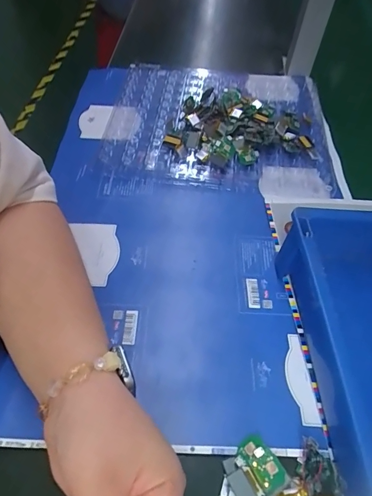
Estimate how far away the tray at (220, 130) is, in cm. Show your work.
Endpoints: (107, 123), (327, 144)
Physical size ~ 29.7 cm
Size in pixels = sqrt((327 - 107)**2 + (144 - 123)**2) = 221 px
Focal length ~ 360 px
Distance from the camera = focal length * physical size / size in pixels = 360 * 29.7 / 221 = 48.4 cm
